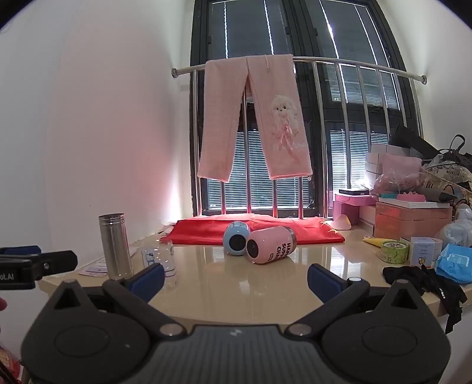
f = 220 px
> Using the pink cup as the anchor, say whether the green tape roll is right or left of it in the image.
right
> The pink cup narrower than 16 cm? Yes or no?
yes
